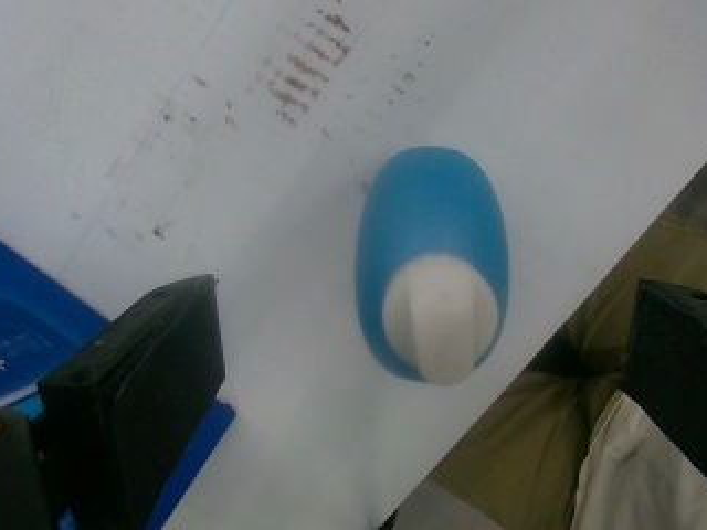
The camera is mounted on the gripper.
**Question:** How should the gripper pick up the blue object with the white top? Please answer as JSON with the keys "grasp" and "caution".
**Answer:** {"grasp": "close the jaws gently on opposite sides of the blue body", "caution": "avoid pressing down on the white top"}

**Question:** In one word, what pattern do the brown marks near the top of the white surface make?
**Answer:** Stripes

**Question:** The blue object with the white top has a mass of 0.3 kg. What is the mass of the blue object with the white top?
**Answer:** Its mass is 0.3 kg.

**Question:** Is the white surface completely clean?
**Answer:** No, there are brown marks and specks on it.

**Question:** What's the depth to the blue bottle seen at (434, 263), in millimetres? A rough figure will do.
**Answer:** 140

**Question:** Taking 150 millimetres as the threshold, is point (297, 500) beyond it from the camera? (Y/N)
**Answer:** Y

